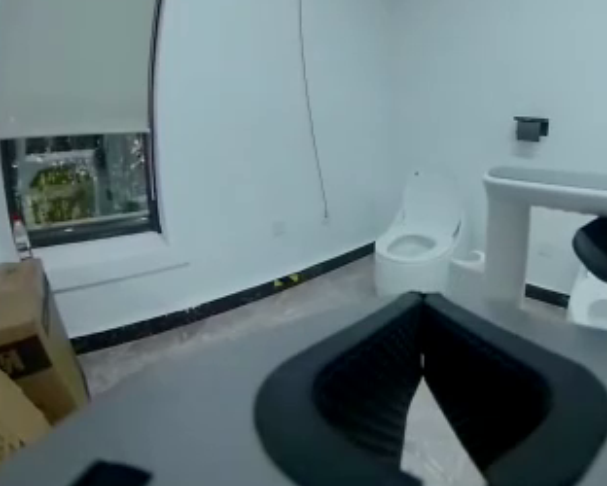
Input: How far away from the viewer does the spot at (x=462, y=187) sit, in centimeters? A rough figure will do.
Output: The camera is 164 cm from the spot at (x=462, y=187).
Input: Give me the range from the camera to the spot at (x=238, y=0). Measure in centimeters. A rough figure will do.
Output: About 121 cm.
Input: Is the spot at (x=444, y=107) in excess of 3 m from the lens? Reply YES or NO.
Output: NO
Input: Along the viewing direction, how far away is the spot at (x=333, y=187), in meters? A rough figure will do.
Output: I'd say 1.89 m.
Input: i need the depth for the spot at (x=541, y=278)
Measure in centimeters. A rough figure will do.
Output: Roughly 140 cm.
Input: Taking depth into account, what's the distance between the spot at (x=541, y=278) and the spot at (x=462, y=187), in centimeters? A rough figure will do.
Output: That's roughly 76 cm.
